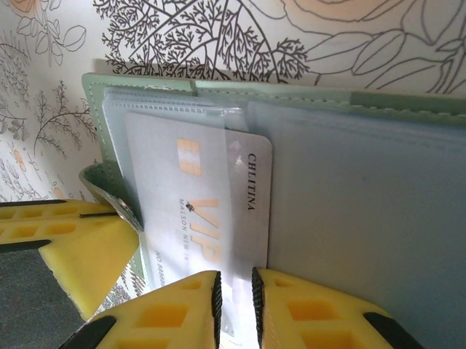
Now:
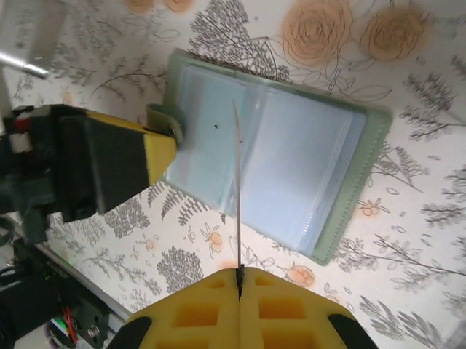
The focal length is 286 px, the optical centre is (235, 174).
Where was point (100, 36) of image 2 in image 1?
[10, 66]
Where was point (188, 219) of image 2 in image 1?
hidden
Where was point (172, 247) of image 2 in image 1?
out of view
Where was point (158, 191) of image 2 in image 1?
[142, 283]
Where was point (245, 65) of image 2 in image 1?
[202, 60]
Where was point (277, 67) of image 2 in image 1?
[274, 49]
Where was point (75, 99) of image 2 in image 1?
[24, 159]
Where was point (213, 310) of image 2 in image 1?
on the gripper
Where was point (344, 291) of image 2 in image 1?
out of view
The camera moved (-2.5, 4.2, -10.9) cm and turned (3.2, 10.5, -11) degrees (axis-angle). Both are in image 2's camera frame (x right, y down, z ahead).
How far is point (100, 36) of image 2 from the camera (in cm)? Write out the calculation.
In image 1: (10, 66)
Lens distortion: small
With the camera's turn undone = (10, 66) rotated by (-3.2, -10.5, 11) degrees = (-53, 15)
Shift in x = -53 - 100 = -153 px
Pixels from centre = -53 - 235 = -288 px
Depth = (focal length × move right - pixels from centre × move ahead) / shift = (286 × (-2.5) - (-288) × (-10.9)) / (-153) = (-715 - 3139.2) / (-153) = -3854.2 / (-153) = 25.2 cm
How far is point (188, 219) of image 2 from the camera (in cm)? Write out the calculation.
In image 1: hidden, so can't triangulate
Estimated depth ≈ 24.5 cm
